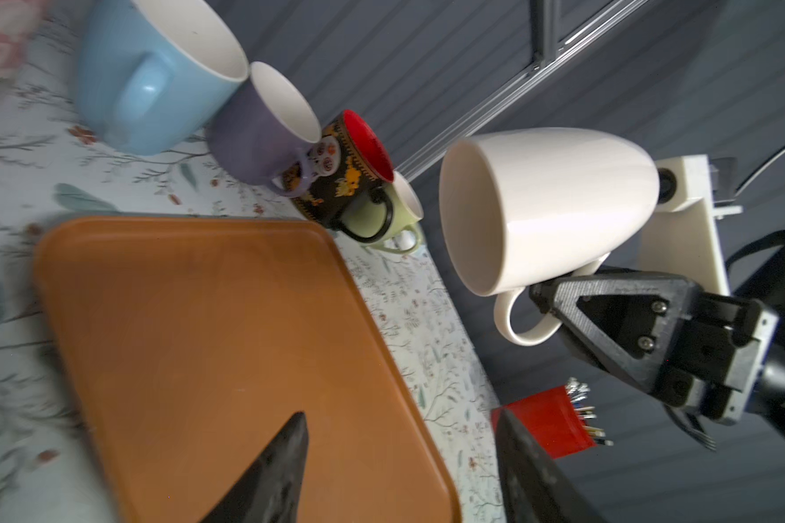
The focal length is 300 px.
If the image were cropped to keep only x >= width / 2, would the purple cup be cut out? yes
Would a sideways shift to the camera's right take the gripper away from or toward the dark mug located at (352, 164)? away from
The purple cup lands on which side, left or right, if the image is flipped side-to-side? right
